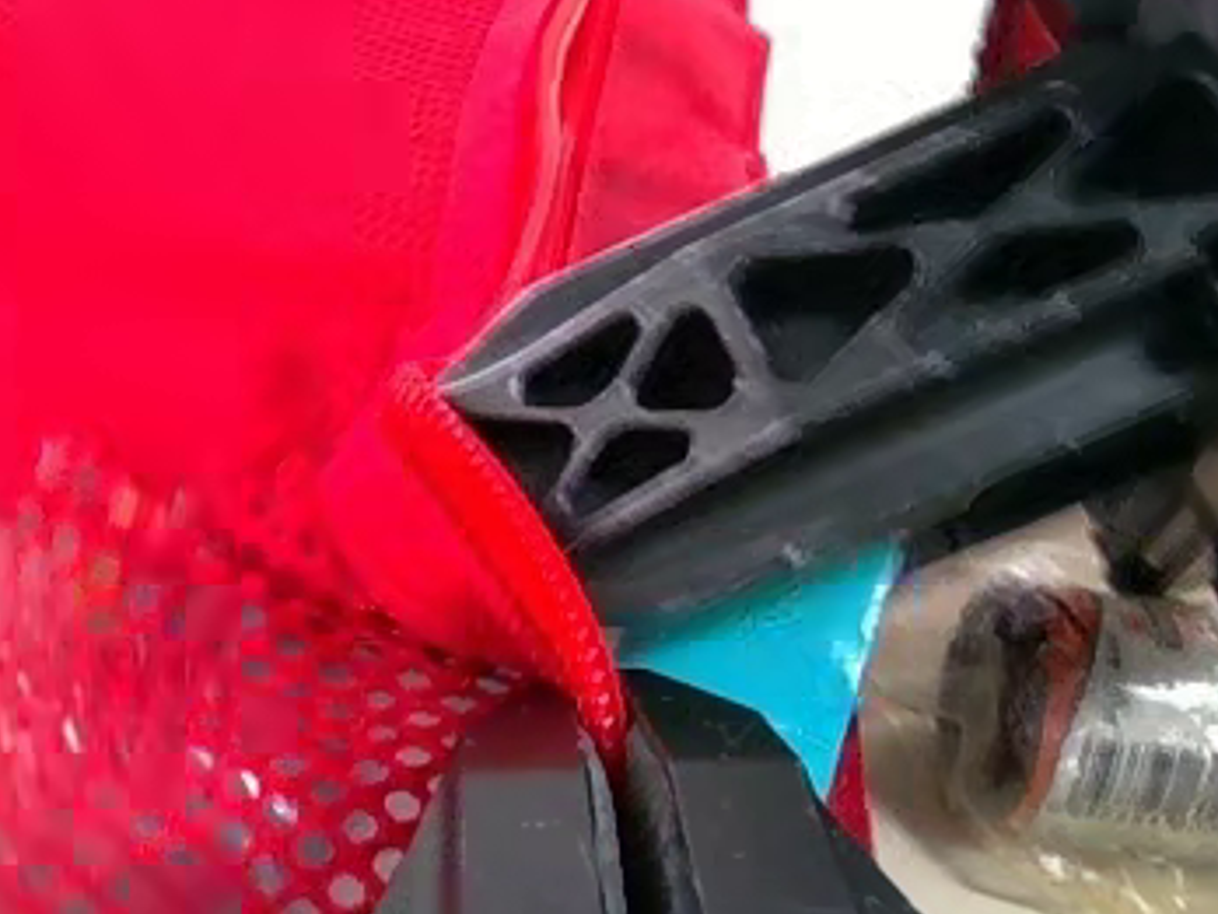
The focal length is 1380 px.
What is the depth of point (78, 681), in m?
0.116
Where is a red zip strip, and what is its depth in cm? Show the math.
Pixel: (446, 453)
Edges: (399, 376), (626, 722)
Size in the image = √((626 − 399)² + (722 − 376)²) = 414 px
Real size ≈ 3.0 cm
Distance from the camera = focal length × real size ÷ size in the image = 1380 × 3.0 ÷ 414 = 10.0 cm
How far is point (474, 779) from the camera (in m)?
0.076
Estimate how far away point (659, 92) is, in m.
0.235
